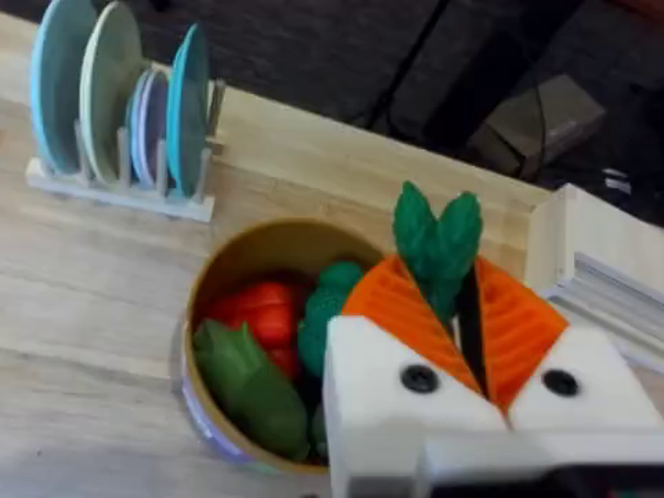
Q: Tell me the distance between the plate rack @ (125, 159) and the surface at (588, 157). Measure in inches. Reply in plain English.
A: Straight-line distance, the plate rack @ (125, 159) to the surface at (588, 157): 87.2 inches.
Q: Tell me the distance between the surface at (487, 184) and the bucket @ (205, 296). Measure in inches. Tell me briefly.
A: Straight-line distance, the surface at (487, 184) to the bucket @ (205, 296): 13.4 inches.
Q: Tell me the distance between the surface at (495, 251) and the surface at (607, 199). Measure in inches. Reply in plain English.
A: Straight-line distance, the surface at (495, 251) to the surface at (607, 199): 73.0 inches.
